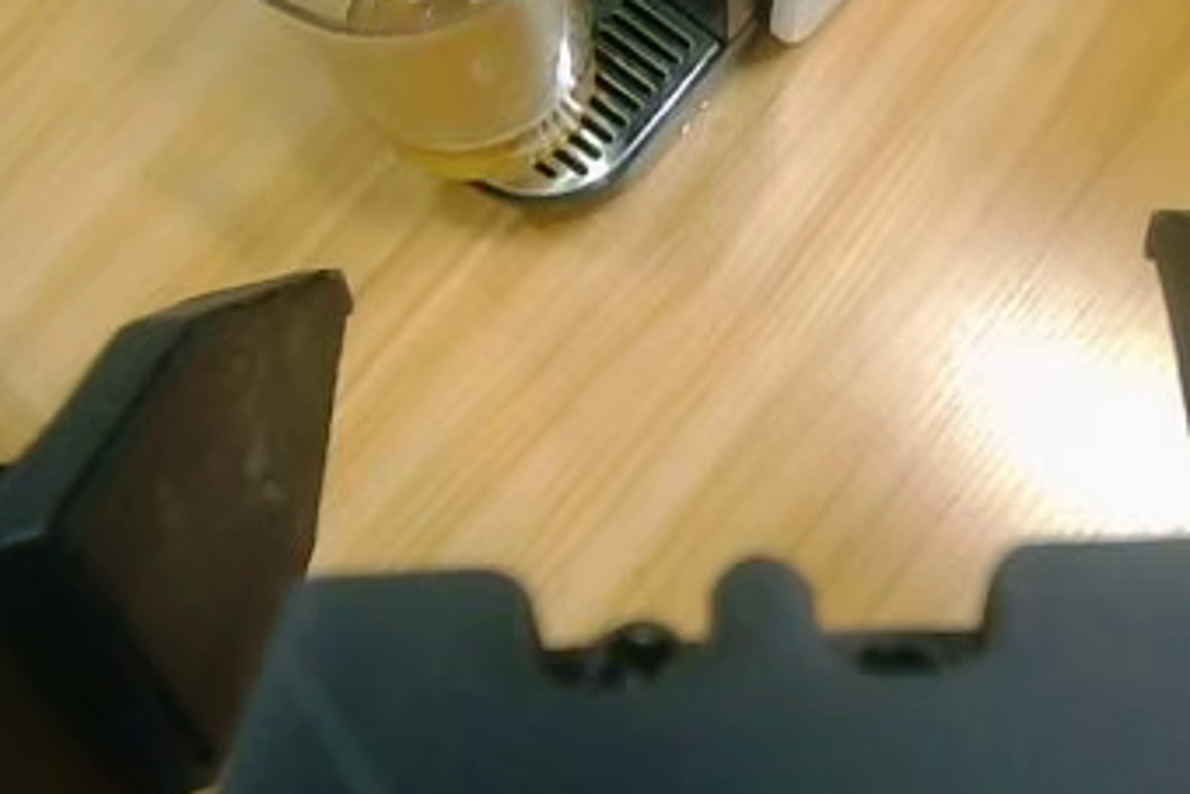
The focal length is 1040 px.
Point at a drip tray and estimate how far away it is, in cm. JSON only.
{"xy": [652, 54], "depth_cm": 29.1}
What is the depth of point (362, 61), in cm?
22.3
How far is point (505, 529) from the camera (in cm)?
28.4
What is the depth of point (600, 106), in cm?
28.8
